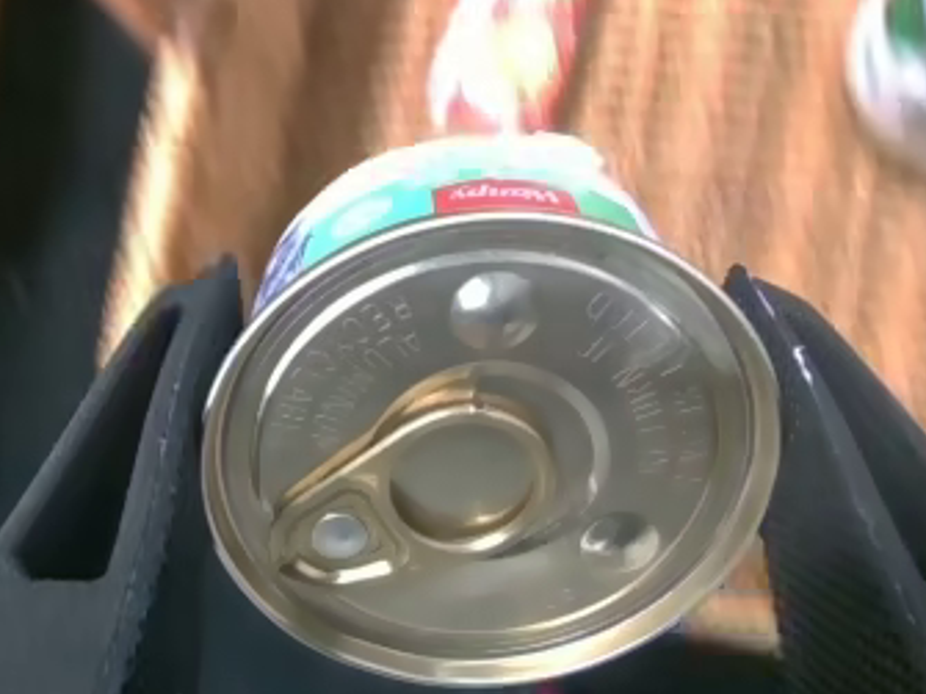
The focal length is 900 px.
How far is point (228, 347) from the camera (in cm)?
11.9
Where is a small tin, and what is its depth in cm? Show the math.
Position in the image: (490, 407)
Endpoints: (270, 615), (670, 253)
Size in the image = sqrt((670 - 270)^2 + (615 - 253)^2) = 539 px
Real size ≈ 6.8 cm
Distance from the camera = focal length * real size / size in the image = 900 * 6.8 / 539 = 11.4 cm
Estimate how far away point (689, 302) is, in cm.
10.1
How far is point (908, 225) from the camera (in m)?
0.222
